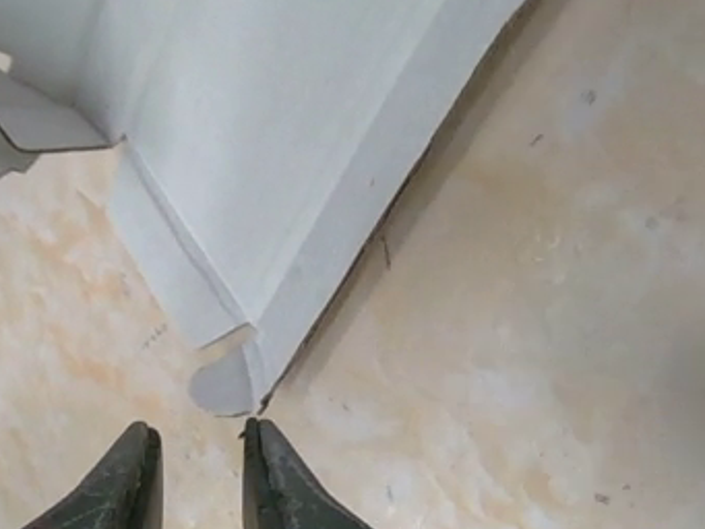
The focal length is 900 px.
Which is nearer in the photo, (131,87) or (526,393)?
(526,393)

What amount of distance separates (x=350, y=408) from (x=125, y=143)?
0.116 m

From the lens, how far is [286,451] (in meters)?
0.124

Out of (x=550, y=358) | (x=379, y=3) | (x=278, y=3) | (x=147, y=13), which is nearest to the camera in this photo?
(x=550, y=358)

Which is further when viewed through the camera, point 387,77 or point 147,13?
point 147,13

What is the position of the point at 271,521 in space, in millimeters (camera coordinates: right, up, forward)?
(-9, -28, 97)

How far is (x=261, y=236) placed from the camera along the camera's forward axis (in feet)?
0.745

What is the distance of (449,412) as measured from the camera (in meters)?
0.190

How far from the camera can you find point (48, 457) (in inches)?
13.49

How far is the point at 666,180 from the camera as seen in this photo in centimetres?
15.3

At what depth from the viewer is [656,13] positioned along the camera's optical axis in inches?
5.98

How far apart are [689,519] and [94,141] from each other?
195mm

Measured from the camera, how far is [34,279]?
333mm

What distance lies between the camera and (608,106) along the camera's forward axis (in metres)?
0.159

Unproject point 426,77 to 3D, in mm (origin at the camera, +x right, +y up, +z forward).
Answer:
(14, 37, 186)

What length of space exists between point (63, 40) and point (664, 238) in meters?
0.189

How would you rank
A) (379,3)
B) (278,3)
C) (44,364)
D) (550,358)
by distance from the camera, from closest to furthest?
1. (550,358)
2. (379,3)
3. (278,3)
4. (44,364)

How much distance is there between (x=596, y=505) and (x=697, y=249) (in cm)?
5.0

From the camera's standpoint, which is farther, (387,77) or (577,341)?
(387,77)

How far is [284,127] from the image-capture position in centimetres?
21.7

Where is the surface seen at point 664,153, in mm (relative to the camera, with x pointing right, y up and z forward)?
(49, 17, 153)

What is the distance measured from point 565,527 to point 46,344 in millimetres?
224

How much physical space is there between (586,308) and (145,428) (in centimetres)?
8.1
